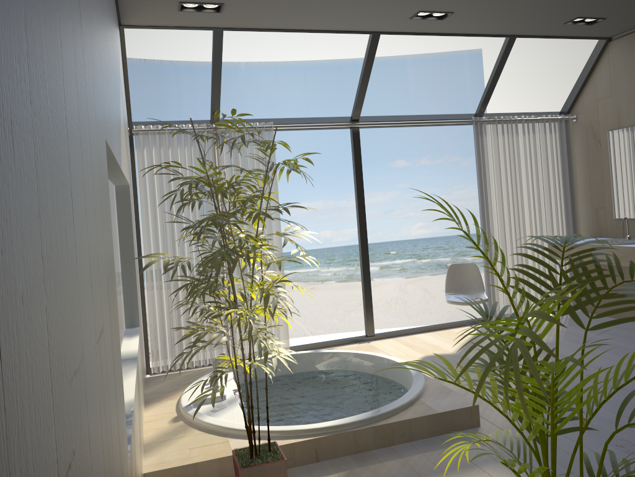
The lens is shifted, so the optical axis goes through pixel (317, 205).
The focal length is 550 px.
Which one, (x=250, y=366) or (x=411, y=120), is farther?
(x=411, y=120)

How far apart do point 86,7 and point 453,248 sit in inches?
605

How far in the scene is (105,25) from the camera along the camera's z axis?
214 centimetres

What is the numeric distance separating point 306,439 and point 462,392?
4.40 ft

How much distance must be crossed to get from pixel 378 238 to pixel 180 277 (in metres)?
11.6

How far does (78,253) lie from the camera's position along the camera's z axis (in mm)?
836

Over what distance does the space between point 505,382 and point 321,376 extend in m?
3.30

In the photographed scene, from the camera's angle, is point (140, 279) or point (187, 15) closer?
point (187, 15)

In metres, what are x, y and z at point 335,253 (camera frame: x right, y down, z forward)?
(0.51, 1.36, 15.77)

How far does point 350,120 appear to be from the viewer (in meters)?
5.27

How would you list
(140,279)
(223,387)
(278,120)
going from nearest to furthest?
(223,387), (140,279), (278,120)

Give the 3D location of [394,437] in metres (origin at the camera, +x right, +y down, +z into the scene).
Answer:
(0.42, 1.25, 2.96)

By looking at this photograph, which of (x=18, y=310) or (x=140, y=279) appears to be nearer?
(x=18, y=310)

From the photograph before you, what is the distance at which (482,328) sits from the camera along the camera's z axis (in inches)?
213

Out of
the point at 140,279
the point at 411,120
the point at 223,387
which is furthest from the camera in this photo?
the point at 411,120

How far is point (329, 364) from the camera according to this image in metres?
4.36

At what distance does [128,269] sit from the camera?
3.69 m

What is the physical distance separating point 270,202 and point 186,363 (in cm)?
157

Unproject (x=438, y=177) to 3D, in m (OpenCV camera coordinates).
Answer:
(3.50, -0.80, 15.91)

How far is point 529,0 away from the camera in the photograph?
4.18 metres

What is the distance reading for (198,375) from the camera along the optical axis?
410 centimetres

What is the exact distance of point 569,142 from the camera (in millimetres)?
5882

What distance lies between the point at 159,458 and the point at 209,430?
0.36 meters
